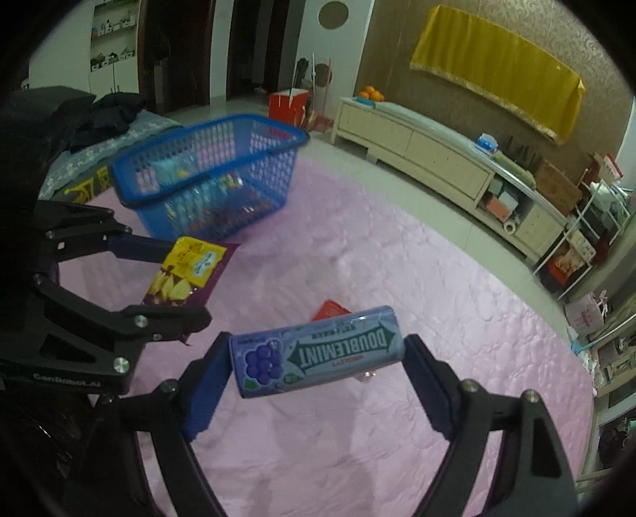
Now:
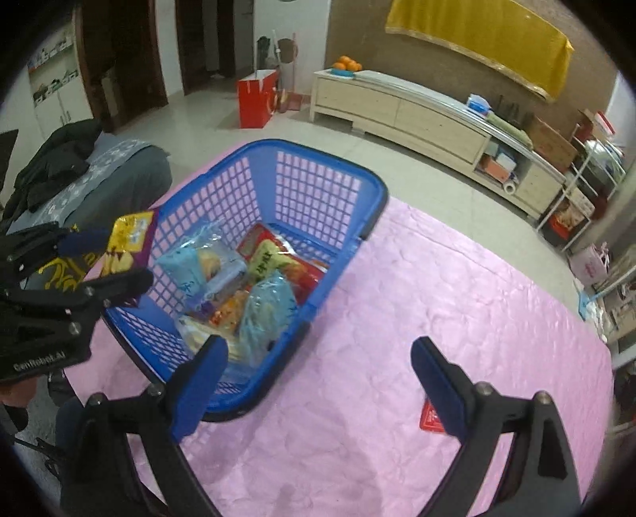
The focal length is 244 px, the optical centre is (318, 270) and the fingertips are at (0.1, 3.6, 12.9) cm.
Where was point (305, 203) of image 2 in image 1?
[266, 160]
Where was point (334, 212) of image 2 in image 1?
[282, 166]
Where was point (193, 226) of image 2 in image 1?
[183, 156]
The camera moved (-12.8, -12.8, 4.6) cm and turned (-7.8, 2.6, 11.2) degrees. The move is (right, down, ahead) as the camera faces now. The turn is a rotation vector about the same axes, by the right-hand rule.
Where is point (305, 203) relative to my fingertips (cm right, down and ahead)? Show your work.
Match in image 1: (266, 160)
Lens distortion: too large to triangulate
Depth ≈ 29.6 cm
Right of the camera ≈ -1.7 cm
Down from the camera ≈ -8.4 cm
Offset = (right, down, depth) - fingertips = (-1.7, -8.4, 29.6) - (0.1, 3.6, 12.9) = (-1.8, -12.0, 16.7) cm
Between the fingers? no
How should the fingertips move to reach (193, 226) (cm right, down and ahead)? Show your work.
Match in image 1: (183, 156)
Lens distortion: too large to triangulate
Depth ≈ 23.0 cm
Right of the camera ≈ -13.2 cm
Down from the camera ≈ -4.6 cm
Offset = (right, down, depth) - fingertips = (-13.2, -4.6, 23.0) - (0.1, 3.6, 12.9) = (-13.3, -8.2, 10.1) cm
Between the fingers? no
